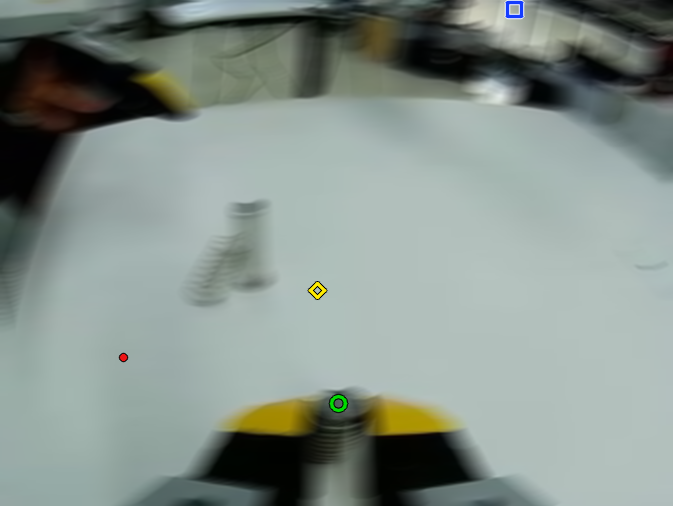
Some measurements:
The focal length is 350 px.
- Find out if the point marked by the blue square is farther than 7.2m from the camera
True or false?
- false
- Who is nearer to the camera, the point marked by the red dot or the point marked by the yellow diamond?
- the point marked by the red dot
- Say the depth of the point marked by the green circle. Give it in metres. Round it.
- around 0.12m
